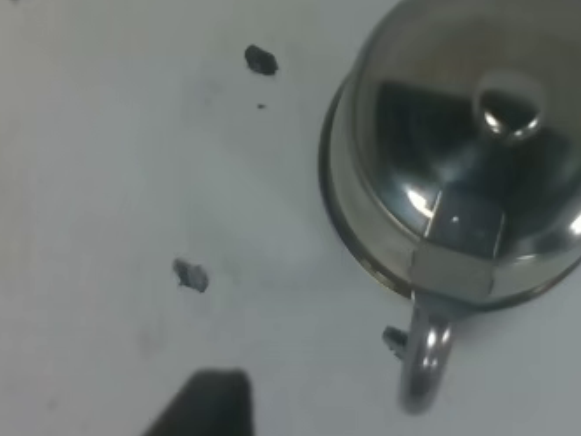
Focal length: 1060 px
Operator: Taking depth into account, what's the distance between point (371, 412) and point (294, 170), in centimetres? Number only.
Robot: 8.0
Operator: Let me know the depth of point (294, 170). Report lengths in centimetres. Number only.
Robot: 34.6
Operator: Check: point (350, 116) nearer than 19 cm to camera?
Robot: no
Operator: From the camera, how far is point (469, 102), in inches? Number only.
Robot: 9.4
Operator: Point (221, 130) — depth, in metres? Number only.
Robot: 0.348
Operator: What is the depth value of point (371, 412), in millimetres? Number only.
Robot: 337
